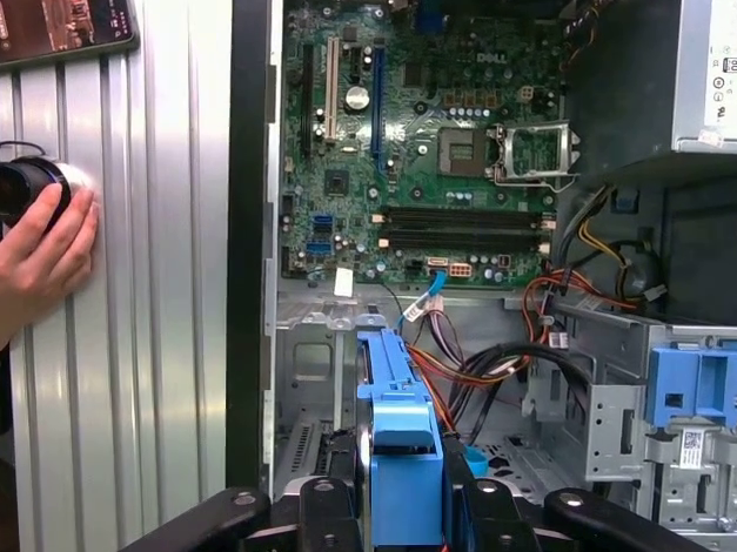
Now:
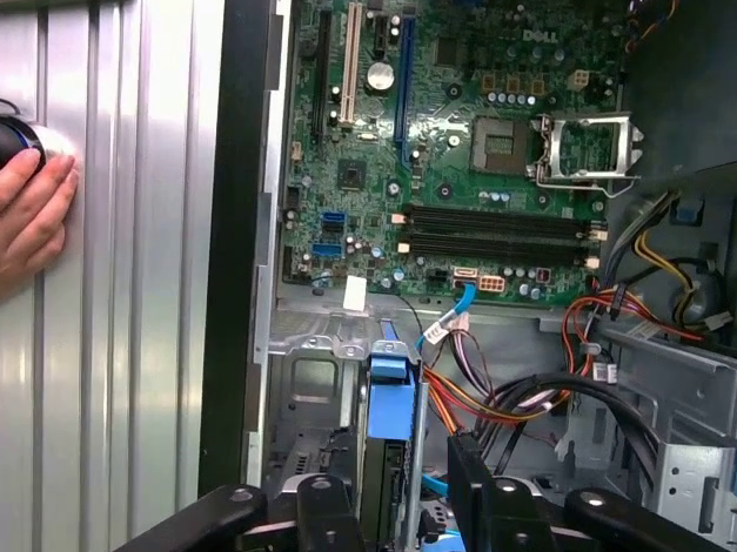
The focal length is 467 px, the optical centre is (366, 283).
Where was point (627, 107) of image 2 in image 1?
[568, 115]
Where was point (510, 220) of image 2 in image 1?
[474, 215]
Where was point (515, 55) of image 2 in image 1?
[471, 75]
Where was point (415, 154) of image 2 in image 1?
[390, 163]
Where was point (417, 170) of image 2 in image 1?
[393, 176]
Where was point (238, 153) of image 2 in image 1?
[246, 174]
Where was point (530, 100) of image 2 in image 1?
[485, 113]
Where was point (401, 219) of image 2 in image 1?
[380, 218]
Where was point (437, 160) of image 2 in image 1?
[409, 167]
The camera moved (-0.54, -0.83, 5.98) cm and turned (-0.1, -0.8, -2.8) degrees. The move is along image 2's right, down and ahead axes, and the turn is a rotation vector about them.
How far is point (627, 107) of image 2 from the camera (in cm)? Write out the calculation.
In image 1: (568, 115)
Lens distortion: small
With the camera's turn undone = (568, 115) rotated by (0.1, 0.8, 2.8) degrees = (584, 123)
Disparity in x = 584 − 627 = -43 px
Pixels from centre = 584 − 366 = 218 px
Depth = (focal length × move right − pixels from centre × move ahead) ÷ disparity = (467 × (-0.54) − 218 × 5.98) ÷ (-43) = (-252.18 − 1303.64) ÷ (-43) = -1555.82 ÷ (-43) = 36.2 cm
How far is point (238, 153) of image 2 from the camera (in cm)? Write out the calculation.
In image 1: (246, 174)
Lens distortion: small
With the camera's turn undone = (246, 174) rotated by (0.1, 0.8, 2.8) degrees = (258, 168)
Disparity in x = 258 − 238 = 20 px
Pixels from centre = 258 − 366 = -108 px
Depth = (focal length × move right − pixels from centre × move ahead) ÷ disparity = (467 × (-0.54) − (-108) × 5.98) ÷ 20 = (-252.18 − (-645.84)) ÷ 20 = 393.66 ÷ 20 = 19.7 cm
